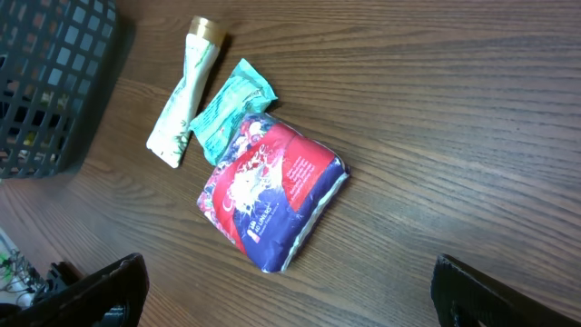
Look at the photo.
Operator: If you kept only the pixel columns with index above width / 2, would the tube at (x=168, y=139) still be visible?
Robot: no
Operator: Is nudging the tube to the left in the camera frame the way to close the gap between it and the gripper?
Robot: no
